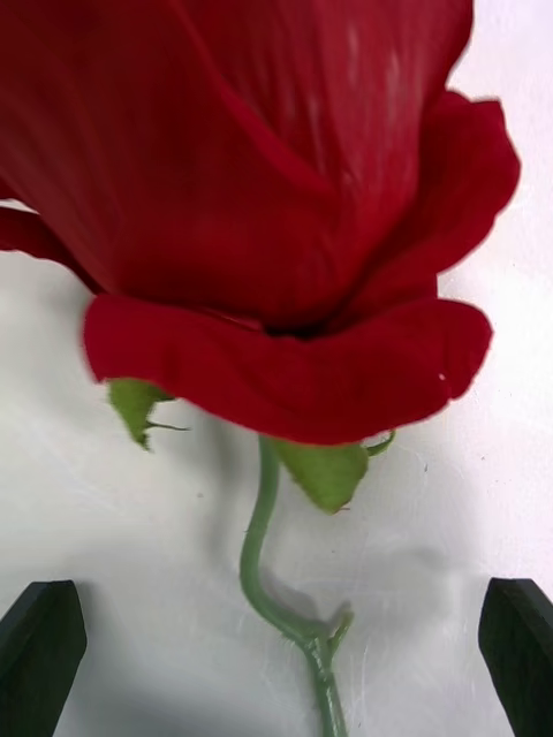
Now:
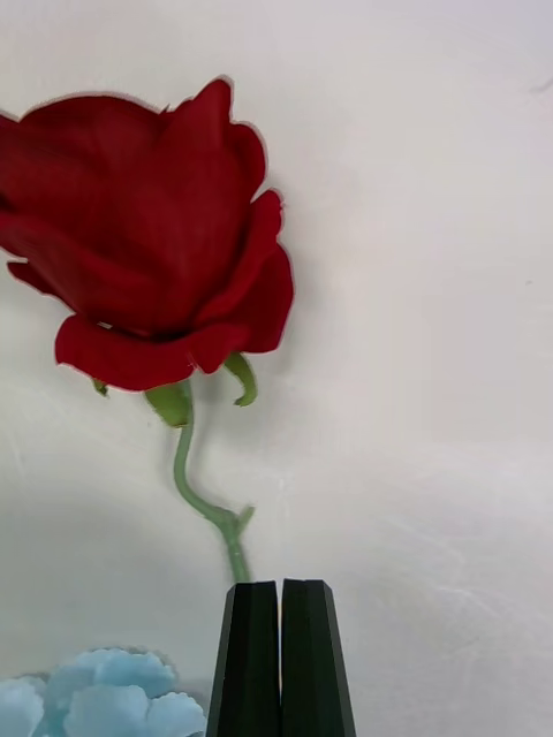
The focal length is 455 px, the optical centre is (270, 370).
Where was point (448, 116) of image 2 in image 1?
out of view
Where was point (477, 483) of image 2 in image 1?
out of view
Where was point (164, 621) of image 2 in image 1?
out of view
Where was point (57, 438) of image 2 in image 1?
[46, 499]
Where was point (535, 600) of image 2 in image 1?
out of view
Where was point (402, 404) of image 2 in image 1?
out of view
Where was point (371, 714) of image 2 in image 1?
out of view
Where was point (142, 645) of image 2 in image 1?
out of view
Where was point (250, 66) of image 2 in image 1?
out of view
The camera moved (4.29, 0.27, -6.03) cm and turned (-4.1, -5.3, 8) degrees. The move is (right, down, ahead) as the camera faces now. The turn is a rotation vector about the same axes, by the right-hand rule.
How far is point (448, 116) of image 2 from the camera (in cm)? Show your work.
Same point in image 1: out of view, so can't triangulate
Estimated depth: about 15.1 cm
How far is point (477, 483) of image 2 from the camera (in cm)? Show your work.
Same point in image 1: out of view, so can't triangulate
Estimated depth: about 17.0 cm
